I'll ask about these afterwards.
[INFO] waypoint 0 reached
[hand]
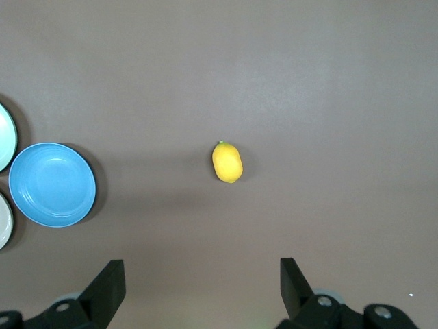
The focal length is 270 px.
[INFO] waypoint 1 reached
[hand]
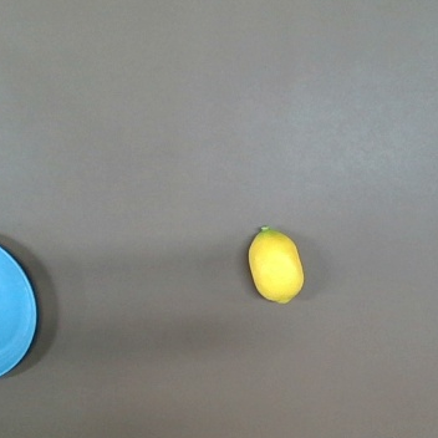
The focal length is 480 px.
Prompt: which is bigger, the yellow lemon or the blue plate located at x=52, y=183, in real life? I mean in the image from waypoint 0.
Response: the blue plate

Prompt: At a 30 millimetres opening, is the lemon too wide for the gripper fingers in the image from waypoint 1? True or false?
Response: true

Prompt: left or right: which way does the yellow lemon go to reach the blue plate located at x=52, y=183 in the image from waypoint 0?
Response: left

